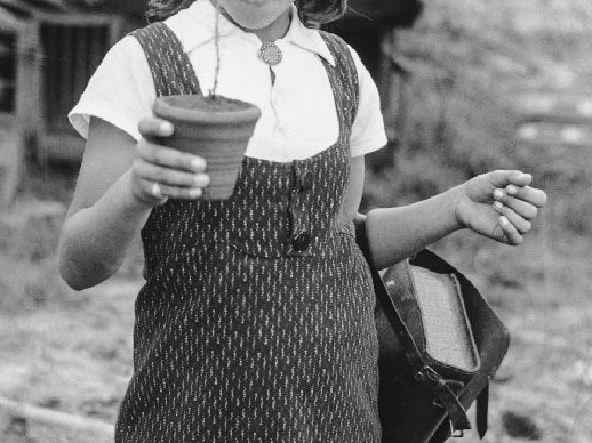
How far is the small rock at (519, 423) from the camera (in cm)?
303.5
